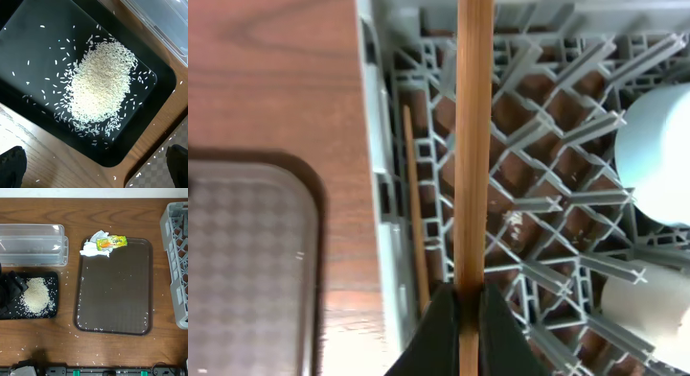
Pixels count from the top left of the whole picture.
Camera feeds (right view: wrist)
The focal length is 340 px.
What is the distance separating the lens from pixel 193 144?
0.963 ft

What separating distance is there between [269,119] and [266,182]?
5.5cm

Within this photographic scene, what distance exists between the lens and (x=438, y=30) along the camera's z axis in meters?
0.296

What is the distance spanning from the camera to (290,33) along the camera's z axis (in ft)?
0.996

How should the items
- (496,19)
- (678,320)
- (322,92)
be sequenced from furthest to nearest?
(322,92) > (496,19) > (678,320)

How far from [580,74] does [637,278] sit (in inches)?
6.43

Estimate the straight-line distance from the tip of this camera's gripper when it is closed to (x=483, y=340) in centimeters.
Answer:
3.1

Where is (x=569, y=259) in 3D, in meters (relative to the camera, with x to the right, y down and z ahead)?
(0.114, 0.062, 0.288)

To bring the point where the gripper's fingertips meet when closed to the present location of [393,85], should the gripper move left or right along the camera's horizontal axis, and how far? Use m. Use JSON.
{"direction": "left", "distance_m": 0.044}

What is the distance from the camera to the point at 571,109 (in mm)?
305

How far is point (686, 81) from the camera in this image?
0.307m

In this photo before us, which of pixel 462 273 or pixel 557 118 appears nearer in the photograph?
pixel 462 273

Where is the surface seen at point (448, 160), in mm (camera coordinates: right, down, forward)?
(9, -24, 293)

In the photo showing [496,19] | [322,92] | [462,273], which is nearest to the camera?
[462,273]

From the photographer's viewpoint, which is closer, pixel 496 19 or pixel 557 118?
pixel 496 19

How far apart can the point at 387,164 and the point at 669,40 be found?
227 mm

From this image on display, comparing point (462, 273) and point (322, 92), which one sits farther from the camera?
point (322, 92)

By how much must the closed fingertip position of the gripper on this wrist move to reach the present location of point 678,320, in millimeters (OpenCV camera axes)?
(146, 50, 109)

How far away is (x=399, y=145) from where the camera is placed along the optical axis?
0.934 ft

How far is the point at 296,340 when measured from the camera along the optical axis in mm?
287

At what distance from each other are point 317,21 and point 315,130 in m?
0.099

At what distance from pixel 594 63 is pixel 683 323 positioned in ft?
0.619

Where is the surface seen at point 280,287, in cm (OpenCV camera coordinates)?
(-13.0, 8.2, 28.9)

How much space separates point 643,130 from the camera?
0.239 metres

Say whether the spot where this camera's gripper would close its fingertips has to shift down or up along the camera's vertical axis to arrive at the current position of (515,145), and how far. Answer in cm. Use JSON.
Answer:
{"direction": "up", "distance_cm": 7.0}

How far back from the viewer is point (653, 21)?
279 mm

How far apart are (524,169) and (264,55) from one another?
0.248 meters
